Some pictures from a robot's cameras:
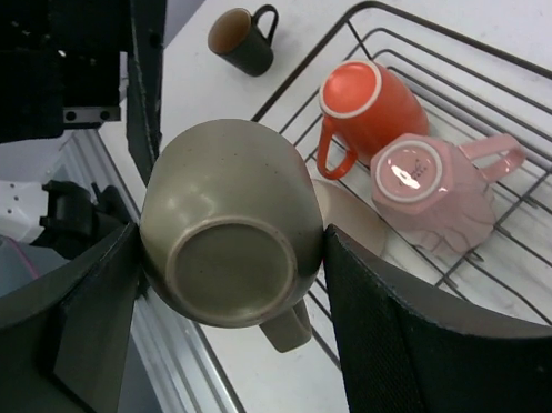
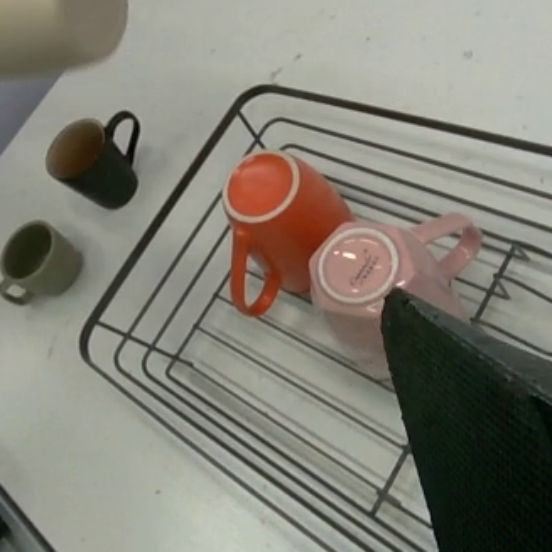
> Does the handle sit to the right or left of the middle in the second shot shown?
right
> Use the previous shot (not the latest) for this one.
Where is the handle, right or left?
right
